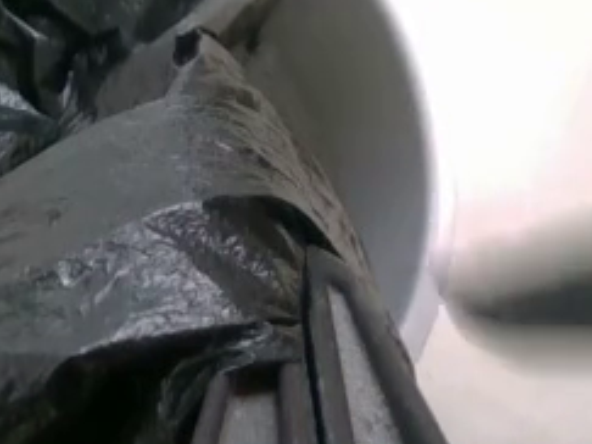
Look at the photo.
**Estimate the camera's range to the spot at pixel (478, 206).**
55.1cm

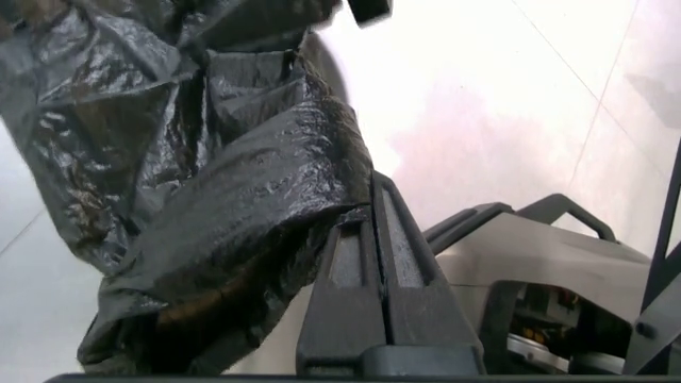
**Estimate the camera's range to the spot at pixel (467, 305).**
35.1cm

